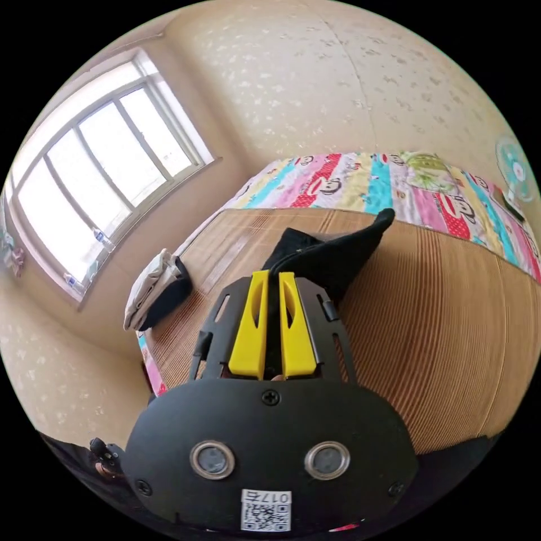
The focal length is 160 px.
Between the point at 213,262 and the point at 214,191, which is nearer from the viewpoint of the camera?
the point at 213,262

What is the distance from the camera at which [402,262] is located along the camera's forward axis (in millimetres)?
330

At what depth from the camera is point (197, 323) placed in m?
0.48

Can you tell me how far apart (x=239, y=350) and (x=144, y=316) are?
25.44 inches

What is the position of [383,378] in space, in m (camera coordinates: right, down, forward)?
(0.220, 0.197, 0.213)

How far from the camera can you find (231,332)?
73 millimetres

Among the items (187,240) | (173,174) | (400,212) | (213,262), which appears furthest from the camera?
(173,174)

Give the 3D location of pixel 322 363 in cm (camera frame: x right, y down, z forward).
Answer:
(2.4, 3.8, 6.0)

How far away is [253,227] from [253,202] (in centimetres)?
29.0

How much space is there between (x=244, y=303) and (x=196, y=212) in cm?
152.7

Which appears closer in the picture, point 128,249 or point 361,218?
point 361,218

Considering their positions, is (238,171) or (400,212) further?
(238,171)

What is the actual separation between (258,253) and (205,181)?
1.25 metres

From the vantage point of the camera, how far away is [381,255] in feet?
1.21

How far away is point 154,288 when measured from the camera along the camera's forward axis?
0.48 meters

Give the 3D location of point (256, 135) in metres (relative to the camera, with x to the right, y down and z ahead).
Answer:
(-0.103, -1.324, 1.160)

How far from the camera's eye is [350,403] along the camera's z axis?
40mm

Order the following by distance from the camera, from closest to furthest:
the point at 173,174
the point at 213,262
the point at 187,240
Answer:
the point at 213,262 → the point at 187,240 → the point at 173,174

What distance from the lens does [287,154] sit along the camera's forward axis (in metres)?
1.19

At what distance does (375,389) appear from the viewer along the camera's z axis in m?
0.21

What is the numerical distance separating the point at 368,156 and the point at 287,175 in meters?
0.60

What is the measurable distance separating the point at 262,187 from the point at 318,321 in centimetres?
110.7

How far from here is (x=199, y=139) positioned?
1.17 metres
